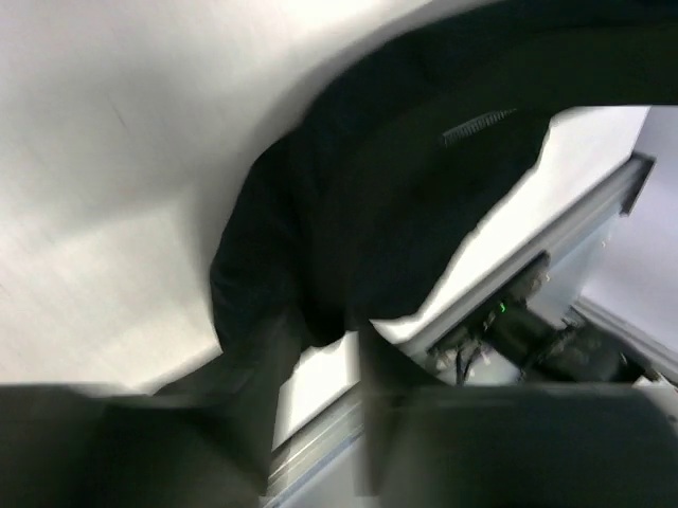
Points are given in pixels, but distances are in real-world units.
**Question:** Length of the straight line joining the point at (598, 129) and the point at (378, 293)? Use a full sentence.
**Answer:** The Euclidean distance from the point at (598, 129) to the point at (378, 293) measures 29.2 cm.

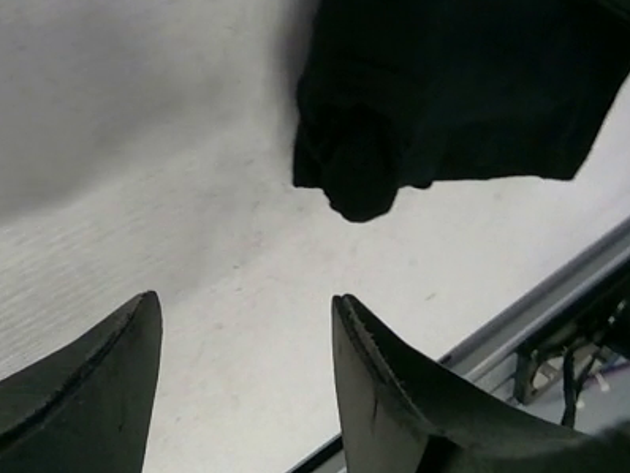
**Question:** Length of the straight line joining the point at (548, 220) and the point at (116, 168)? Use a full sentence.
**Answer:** The Euclidean distance from the point at (548, 220) to the point at (116, 168) measures 24.8 cm.

